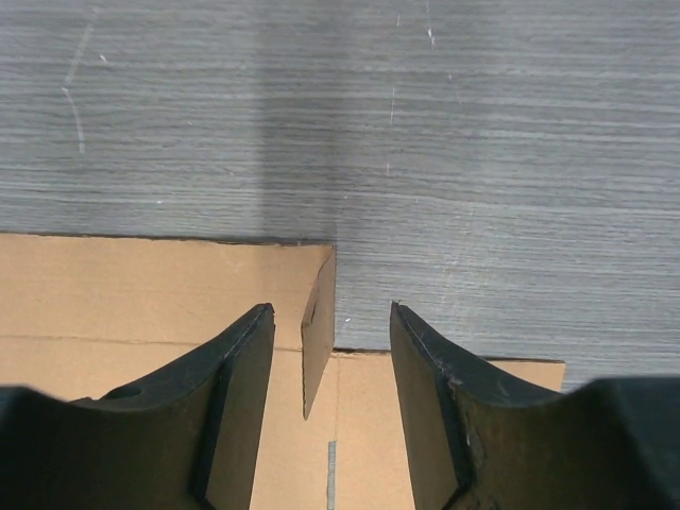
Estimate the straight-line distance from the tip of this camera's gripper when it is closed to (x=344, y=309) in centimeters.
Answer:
6.9

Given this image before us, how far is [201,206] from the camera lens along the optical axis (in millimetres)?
203

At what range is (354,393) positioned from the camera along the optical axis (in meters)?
0.234

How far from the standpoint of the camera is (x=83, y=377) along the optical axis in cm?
23.7

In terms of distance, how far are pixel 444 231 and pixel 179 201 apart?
0.426ft

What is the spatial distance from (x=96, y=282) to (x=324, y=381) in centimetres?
13.3

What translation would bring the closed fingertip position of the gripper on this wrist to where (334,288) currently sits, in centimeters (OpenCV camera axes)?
(0.2, -0.3, 6.3)

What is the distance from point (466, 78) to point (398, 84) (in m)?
0.030

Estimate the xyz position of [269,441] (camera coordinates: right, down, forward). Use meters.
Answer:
(-0.039, 0.108, 0.247)

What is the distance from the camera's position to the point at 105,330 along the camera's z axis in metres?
0.227

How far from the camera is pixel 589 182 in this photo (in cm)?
19.3

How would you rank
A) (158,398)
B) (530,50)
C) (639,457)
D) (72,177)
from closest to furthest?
(639,457) < (158,398) < (530,50) < (72,177)

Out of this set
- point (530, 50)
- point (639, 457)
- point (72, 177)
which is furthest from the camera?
point (72, 177)

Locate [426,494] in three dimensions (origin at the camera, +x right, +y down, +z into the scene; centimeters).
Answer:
(2.0, 5.2, 9.1)

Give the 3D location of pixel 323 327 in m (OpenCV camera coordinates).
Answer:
(-0.005, 0.033, 0.202)

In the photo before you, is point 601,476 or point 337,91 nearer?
point 601,476

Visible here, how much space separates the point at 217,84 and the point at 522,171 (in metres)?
0.144

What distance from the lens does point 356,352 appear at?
0.225 meters

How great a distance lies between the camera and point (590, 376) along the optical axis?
22.4 cm

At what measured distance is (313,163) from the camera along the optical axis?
0.195m

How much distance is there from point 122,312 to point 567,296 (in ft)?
0.765

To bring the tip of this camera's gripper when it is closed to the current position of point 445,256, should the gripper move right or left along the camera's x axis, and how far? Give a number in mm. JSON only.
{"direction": "right", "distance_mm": 57}

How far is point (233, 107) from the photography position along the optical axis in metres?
0.188

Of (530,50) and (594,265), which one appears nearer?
(530,50)

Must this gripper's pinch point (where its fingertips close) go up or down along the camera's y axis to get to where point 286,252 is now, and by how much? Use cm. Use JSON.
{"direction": "up", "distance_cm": 2.2}

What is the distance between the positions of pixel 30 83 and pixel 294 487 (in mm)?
258

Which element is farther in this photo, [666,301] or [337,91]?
[666,301]
